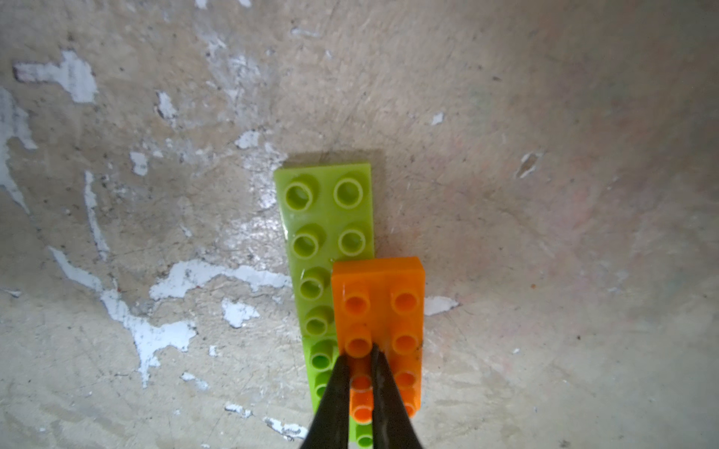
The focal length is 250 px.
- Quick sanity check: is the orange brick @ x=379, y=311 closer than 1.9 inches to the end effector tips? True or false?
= True.
